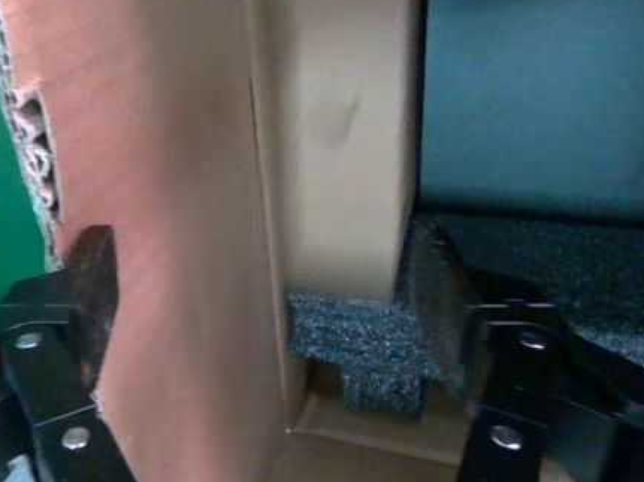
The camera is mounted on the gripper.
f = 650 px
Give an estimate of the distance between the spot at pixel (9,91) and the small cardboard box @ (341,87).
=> 18.5 cm
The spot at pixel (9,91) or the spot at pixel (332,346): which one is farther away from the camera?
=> the spot at pixel (332,346)
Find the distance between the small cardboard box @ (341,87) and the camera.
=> 29.0 cm
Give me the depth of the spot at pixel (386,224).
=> 32.3 cm
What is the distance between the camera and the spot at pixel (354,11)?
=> 27.1 cm
